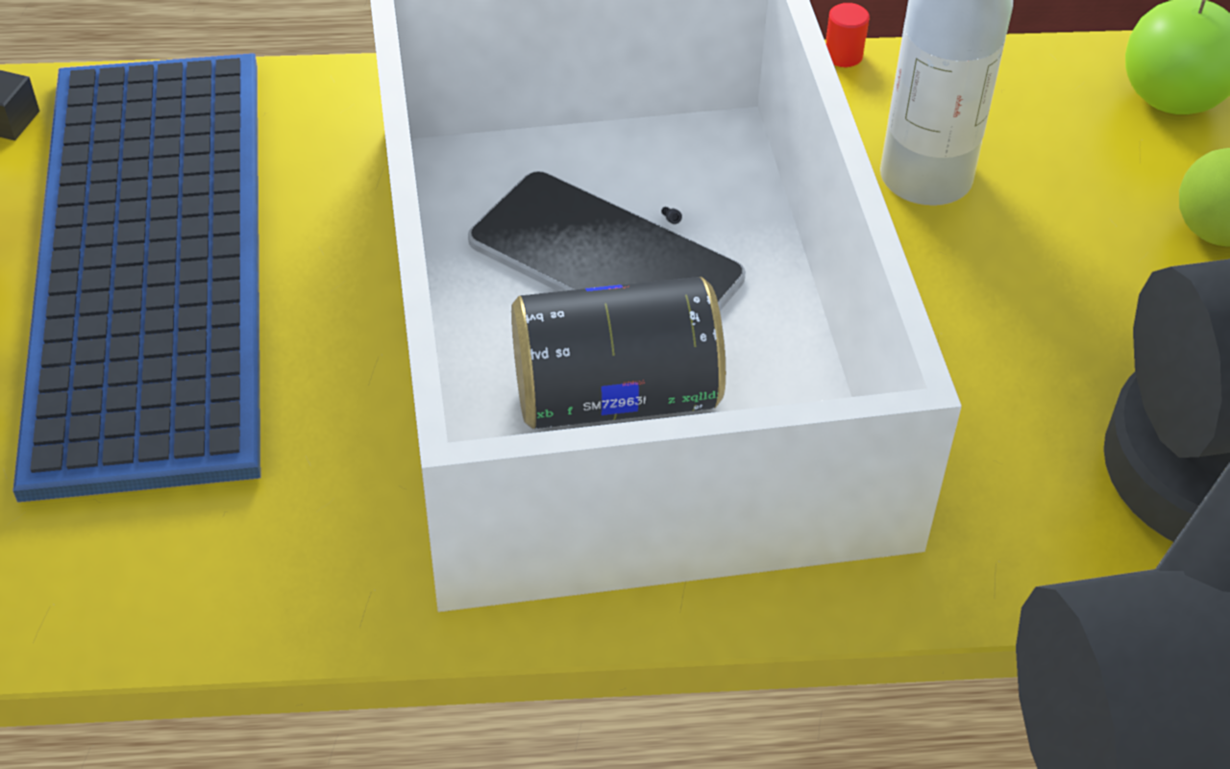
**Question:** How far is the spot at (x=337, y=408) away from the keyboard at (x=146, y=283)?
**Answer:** Around 147 millimetres.

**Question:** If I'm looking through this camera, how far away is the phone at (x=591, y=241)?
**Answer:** Around 1073 millimetres.

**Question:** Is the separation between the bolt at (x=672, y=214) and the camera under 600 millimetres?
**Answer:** No.

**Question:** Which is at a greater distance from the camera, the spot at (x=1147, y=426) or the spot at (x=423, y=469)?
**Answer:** The spot at (x=1147, y=426).

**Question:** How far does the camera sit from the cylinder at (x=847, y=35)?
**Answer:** Around 1181 millimetres.

